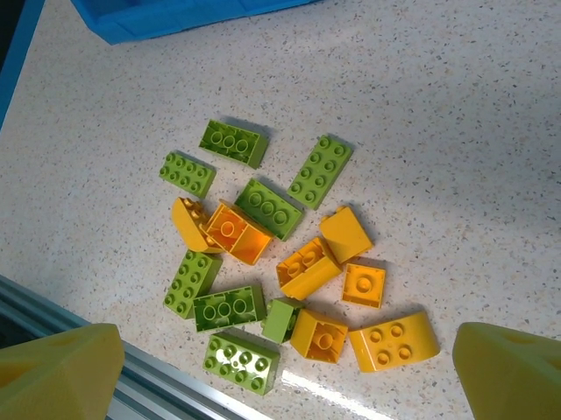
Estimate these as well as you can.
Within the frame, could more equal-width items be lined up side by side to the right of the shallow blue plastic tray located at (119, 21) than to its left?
yes
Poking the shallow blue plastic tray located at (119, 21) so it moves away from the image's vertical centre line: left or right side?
right
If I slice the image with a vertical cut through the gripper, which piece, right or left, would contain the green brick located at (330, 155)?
right
